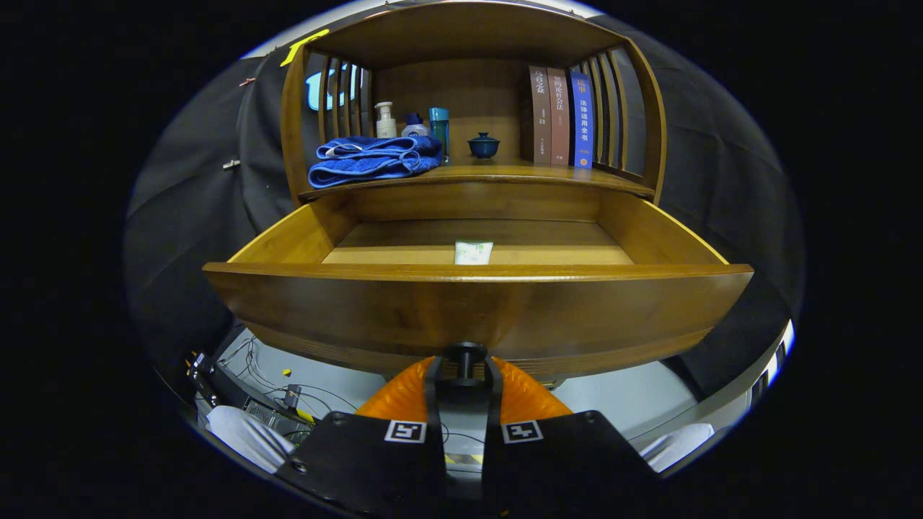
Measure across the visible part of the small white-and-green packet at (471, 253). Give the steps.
Real span ≈ 4.7 cm
Opposite edges: (454, 253), (491, 253)
Span in pixels = 491 − 454 = 37 px
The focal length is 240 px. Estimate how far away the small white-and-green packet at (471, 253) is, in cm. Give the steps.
Distance = focal length × real span / span in pixels = 240 × 4.7 / 37 = 30.5 cm
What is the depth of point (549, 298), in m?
0.12
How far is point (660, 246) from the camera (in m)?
0.22
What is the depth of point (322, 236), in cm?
31.7
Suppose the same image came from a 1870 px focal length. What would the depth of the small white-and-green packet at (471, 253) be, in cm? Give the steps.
Distance = focal length × real span / span in pixels = 1870 × 4.7 / 37 = 237.5 cm
